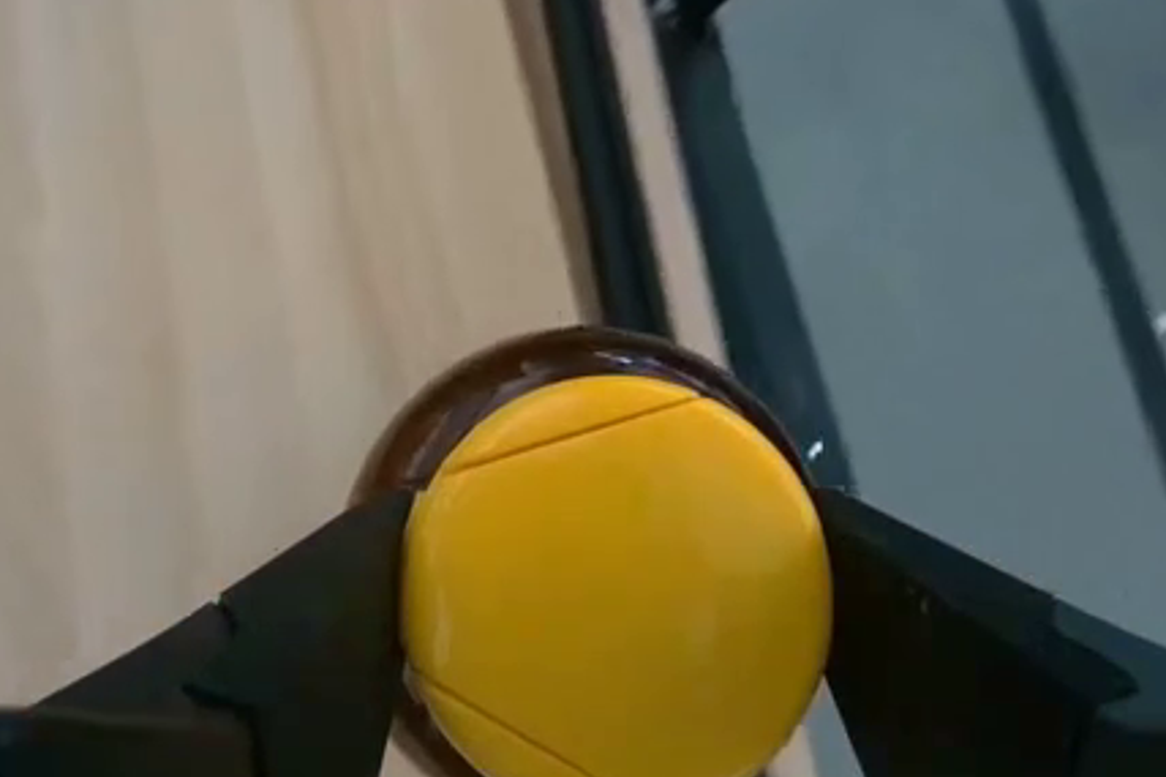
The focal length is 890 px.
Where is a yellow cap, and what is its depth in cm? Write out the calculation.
Location: (611, 590)
Edges: (401, 601), (829, 601)
Size in pixels = 829 - 401 = 428 px
Actual size ≈ 4.5 cm
Distance from the camera = focal length × actual size / size in pixels = 890 × 4.5 / 428 = 9.4 cm
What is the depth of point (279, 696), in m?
0.063
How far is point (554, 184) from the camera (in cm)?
29.0
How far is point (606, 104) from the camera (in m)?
0.322
